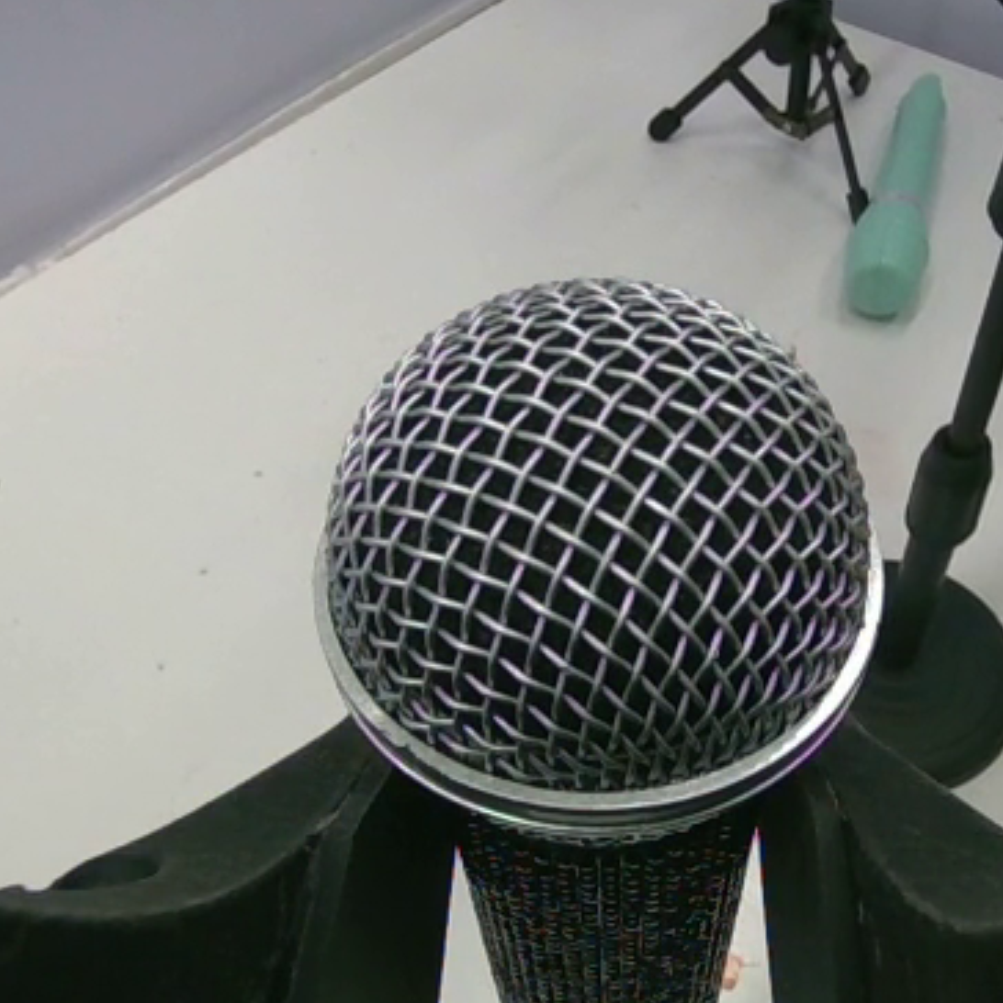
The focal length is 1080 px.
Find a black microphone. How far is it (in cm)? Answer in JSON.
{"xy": [604, 560], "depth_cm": 8.4}
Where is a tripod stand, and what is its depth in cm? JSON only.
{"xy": [800, 37], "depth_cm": 63.3}
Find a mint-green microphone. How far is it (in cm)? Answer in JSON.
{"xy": [891, 238], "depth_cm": 58.4}
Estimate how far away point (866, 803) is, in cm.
9.1
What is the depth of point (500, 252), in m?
0.637
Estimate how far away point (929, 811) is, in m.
0.090
